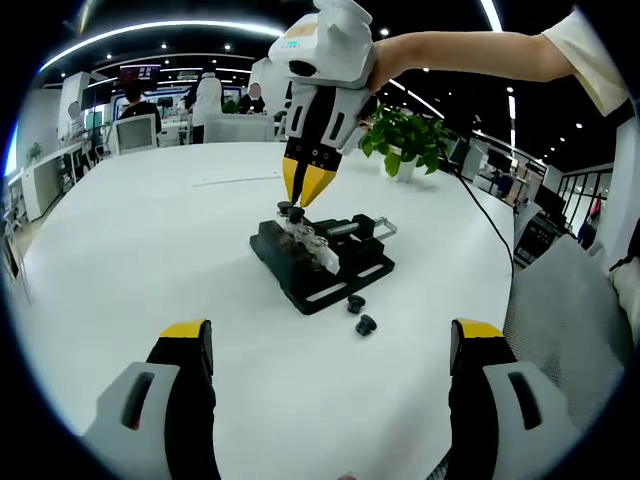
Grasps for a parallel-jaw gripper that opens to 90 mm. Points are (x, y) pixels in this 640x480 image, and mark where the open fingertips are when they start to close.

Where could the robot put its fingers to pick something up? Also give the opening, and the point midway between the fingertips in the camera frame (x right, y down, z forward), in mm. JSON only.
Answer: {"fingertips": [[352, 342], [374, 317]], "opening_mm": 40, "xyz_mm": [34, 92, 181]}

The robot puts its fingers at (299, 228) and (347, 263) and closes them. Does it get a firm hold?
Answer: No

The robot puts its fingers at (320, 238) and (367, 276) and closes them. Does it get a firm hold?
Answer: Yes

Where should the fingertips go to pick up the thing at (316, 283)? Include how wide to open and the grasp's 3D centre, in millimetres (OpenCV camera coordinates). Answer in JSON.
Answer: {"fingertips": [[259, 206], [326, 200]], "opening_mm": 83, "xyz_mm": [-35, -31, 228]}

